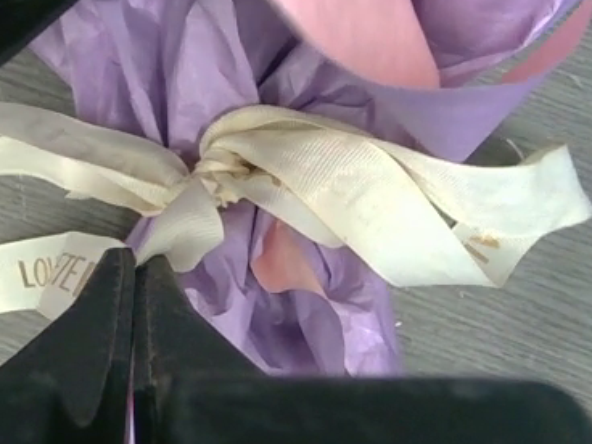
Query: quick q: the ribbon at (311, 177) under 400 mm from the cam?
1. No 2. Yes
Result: 2.
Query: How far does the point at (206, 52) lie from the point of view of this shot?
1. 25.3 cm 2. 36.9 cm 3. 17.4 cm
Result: 3.
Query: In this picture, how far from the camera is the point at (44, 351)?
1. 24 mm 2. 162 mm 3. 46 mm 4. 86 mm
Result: 4.
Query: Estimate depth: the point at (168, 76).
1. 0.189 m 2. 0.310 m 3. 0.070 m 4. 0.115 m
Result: 1.
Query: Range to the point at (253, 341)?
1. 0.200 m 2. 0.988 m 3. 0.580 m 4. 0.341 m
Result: 1.
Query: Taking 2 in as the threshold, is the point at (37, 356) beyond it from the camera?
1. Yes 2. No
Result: 1.
